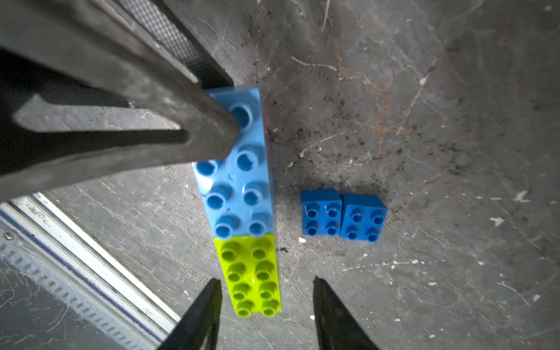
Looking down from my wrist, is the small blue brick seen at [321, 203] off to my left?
nope
